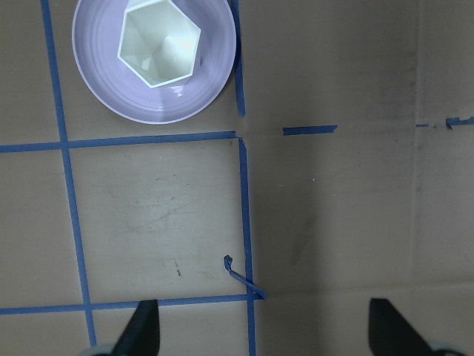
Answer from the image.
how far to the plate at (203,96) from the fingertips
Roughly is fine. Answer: approx. 13 in
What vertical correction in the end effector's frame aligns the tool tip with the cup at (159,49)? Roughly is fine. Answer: up: 8 in
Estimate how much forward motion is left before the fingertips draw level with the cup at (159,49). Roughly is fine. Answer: approx. 12 in
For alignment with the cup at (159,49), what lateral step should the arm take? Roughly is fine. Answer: left: 5 in
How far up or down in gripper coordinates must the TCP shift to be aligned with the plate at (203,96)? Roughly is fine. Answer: up: 5 in
